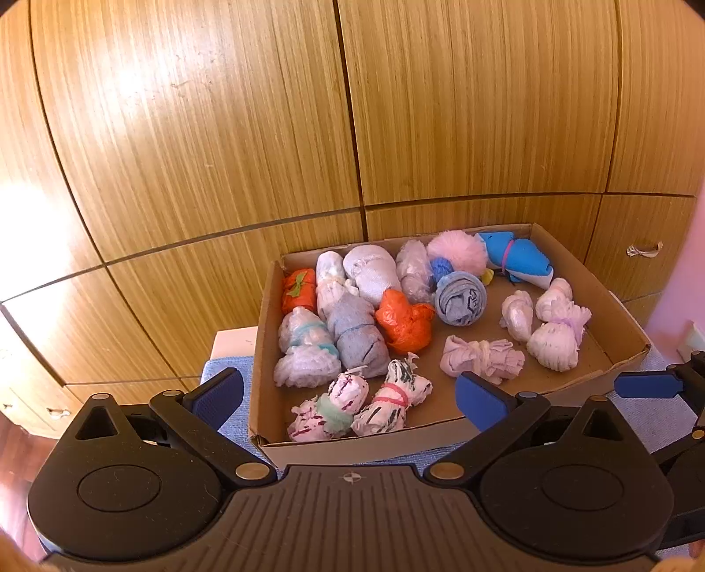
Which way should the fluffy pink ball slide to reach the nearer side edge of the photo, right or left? right
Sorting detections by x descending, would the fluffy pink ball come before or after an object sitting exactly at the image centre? before
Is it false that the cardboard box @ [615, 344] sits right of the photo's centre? no
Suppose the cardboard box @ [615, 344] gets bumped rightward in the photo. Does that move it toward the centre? no
